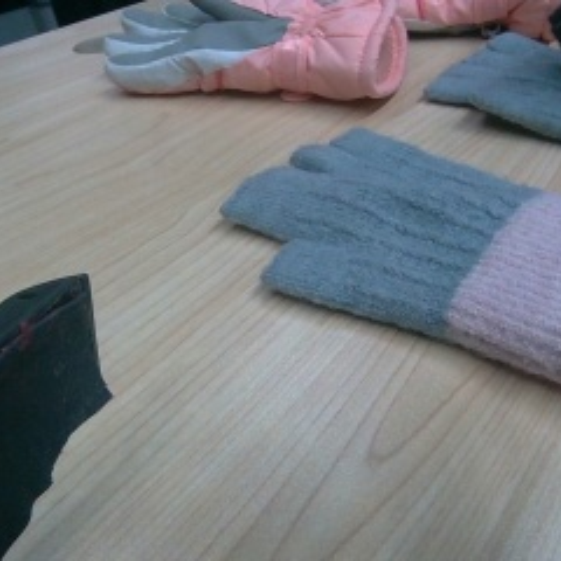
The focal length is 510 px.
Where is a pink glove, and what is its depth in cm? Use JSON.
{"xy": [321, 47], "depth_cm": 27.9}
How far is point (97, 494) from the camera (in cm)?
13.1
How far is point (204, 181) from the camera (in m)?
0.248
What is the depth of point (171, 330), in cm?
17.4
